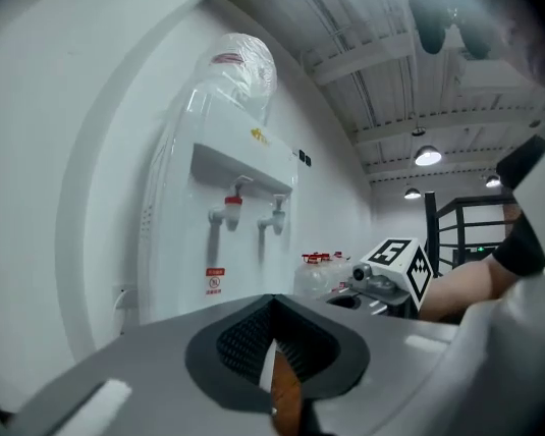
**Question:** If I drew a straight line from pixel (127, 150) to pixel (380, 223), how long would it be? [feet] Leave out the unit.
**Answer:** 22

**Question:** depth check: pixel (127, 150) vs pixel (379, 148), which is farther
**Answer:** pixel (379, 148)

**Question:** depth from camera for pixel (360, 197)
[feet] Leave out the unit.
**Answer:** 12

**Question:** Check: pixel (341, 181) nearer than 14 ft to camera?
**Answer:** yes

**Question:** Which has the larger depth value, pixel (381, 199) or pixel (345, 181)?
**Answer:** pixel (381, 199)

**Question:** From where this photo was taken, how far away is pixel (380, 223)? [feet] Leave out the unit.
**Answer:** 17

